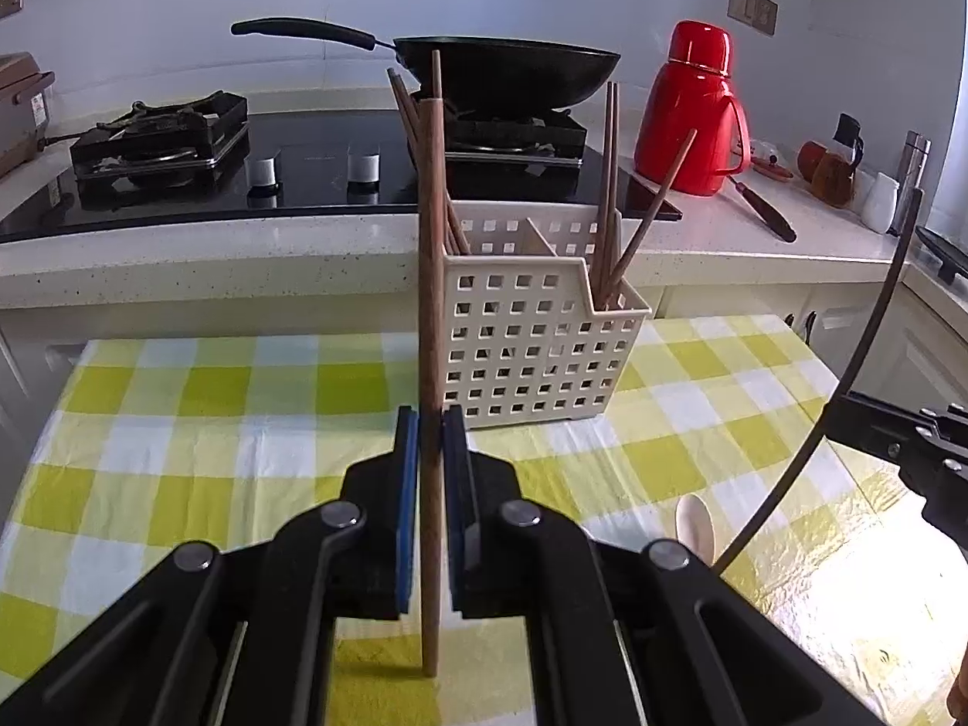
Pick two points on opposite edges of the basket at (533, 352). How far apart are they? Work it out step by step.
Real size ~ 16.1 cm
Edge pixels: (547, 205), (547, 421)
Apparent size = 421 - 205 = 216 px
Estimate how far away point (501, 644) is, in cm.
21.1
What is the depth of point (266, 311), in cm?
40.5
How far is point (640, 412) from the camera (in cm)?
36.8
